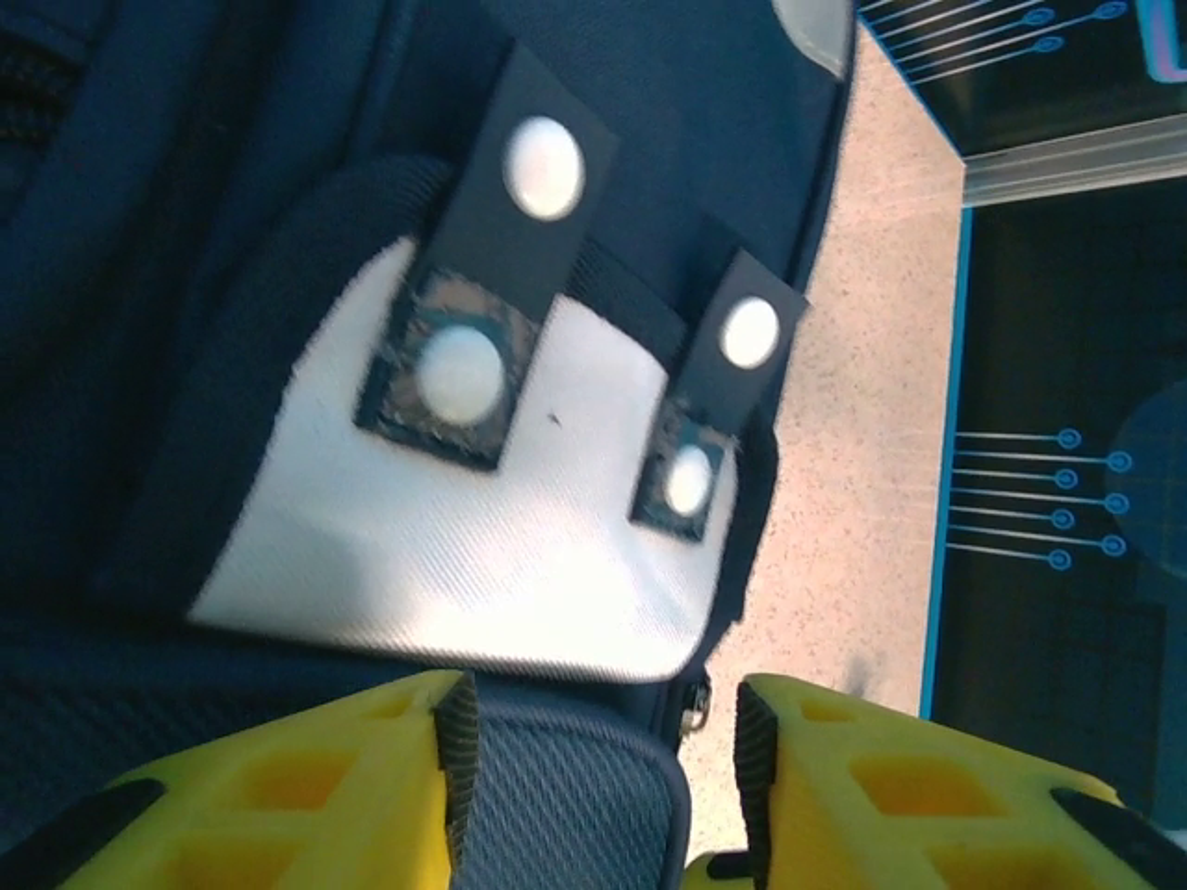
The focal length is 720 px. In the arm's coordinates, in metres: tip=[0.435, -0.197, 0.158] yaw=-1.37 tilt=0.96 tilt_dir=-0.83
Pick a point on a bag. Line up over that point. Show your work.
Bag: at (401, 305)
Going straight down, the gripper lands at: (183, 564)
Gap right in the image ≈ -0.007 m, after correcting for the viewing angle (in raw pixels, the point is right of the landing spot)
Gap up in the image ≈ 0.055 m
Image right, in the arm's axes = (cos(yaw), sin(yaw)) = (cos(-1.37), sin(-1.37)) = (0.199, -0.980)
Image up, in the arm's axes = (-sin(yaw), cos(yaw)) = (0.980, 0.199)
Move = gap right × image right + gap up × image up = -0.007 × (0.199, -0.980) + 0.055 × (0.980, 0.199) = (0.053, 0.018) m
Target = tip + move = (0.435, -0.197) + (0.053, 0.018) = (0.488, -0.179) m
Distance to move = √(0.053² + 0.018²) = 0.056 m
Lined up already (within 0.02 m)? 0.056 ≥ 0.02, so no
